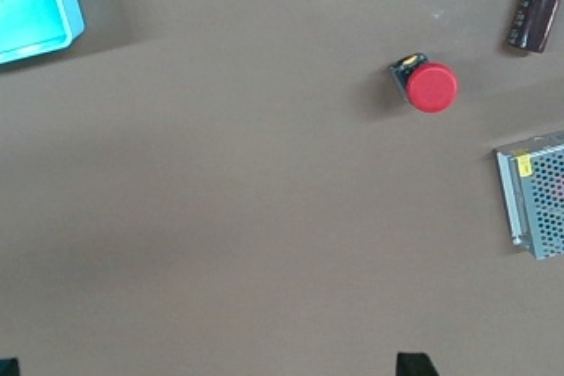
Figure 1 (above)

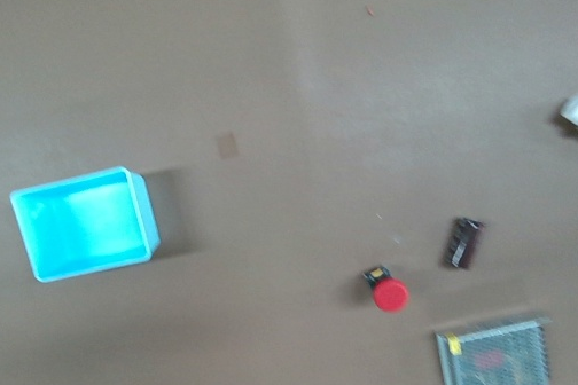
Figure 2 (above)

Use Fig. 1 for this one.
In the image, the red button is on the right.
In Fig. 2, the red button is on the right.
